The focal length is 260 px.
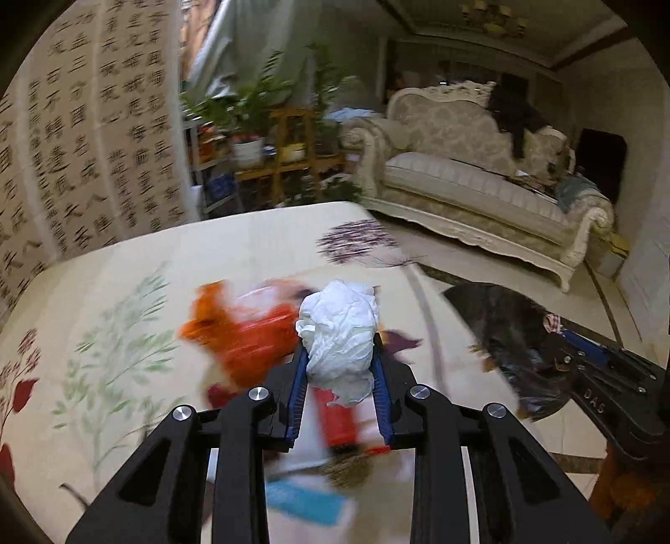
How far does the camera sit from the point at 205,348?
0.205 metres

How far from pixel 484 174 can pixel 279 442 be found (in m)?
1.708

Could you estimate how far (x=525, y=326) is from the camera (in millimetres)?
383

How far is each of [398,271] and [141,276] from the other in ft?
1.123

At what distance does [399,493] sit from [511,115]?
2236 millimetres

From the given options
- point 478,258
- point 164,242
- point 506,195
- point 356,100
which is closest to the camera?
point 164,242

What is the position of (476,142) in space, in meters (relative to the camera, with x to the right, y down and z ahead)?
(1.064, -1.072, 1.559)

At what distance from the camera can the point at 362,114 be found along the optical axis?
7.279 feet

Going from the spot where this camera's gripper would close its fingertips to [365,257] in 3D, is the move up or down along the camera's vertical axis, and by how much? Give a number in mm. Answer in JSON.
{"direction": "up", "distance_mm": 64}

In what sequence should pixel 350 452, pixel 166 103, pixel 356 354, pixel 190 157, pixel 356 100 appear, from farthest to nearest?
pixel 356 100
pixel 190 157
pixel 166 103
pixel 350 452
pixel 356 354

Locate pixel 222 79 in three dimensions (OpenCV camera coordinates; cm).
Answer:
(-57.2, -99.4, 87.3)

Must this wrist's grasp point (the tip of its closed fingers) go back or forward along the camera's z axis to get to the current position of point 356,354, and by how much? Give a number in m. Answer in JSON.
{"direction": "back", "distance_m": 0.025}

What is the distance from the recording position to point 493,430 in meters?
0.054

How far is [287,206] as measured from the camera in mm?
1382

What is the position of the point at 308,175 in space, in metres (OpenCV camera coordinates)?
(-0.158, -0.560, 1.272)

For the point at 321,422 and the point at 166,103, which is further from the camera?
the point at 166,103

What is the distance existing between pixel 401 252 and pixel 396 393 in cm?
27.3

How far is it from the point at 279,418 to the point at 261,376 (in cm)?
10.3

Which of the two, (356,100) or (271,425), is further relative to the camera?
(356,100)

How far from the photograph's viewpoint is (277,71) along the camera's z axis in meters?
1.077

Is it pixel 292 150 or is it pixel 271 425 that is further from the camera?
pixel 292 150

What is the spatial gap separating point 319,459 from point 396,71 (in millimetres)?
5635

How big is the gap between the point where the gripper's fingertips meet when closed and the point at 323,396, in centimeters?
5.5

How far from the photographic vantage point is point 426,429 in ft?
0.198

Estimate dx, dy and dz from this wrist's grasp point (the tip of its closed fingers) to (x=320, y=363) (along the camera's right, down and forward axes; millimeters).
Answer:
(-7, 0, -27)

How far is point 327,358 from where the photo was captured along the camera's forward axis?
0.342ft

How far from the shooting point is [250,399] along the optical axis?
2.85 inches
